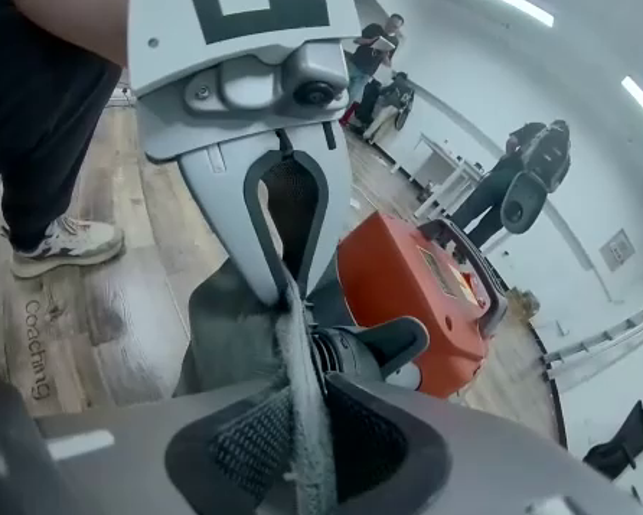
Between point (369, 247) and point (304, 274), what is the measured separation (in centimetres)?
8.6

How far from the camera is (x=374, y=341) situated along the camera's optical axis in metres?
0.143

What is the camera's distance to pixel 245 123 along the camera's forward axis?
0.089 meters

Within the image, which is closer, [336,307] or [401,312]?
[401,312]

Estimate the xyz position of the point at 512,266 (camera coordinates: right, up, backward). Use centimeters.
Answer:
(319.1, -10.8, -298.5)

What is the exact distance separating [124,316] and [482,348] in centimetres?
59.4

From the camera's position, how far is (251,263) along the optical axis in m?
0.115

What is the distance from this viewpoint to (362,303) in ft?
0.605

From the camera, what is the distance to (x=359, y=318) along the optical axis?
7.16 inches

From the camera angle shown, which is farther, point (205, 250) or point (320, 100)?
point (205, 250)

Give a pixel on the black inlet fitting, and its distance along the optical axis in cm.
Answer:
[381, 342], 14.0 cm

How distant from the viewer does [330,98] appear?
0.086m

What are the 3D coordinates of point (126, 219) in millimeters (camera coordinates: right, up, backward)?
(-542, 111, -483)

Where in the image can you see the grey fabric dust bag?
[216, 319]

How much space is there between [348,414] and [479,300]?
0.293 meters

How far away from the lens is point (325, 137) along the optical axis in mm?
116

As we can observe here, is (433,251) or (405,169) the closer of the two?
(433,251)

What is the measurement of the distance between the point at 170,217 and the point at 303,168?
0.648 meters

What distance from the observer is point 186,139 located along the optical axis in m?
0.078
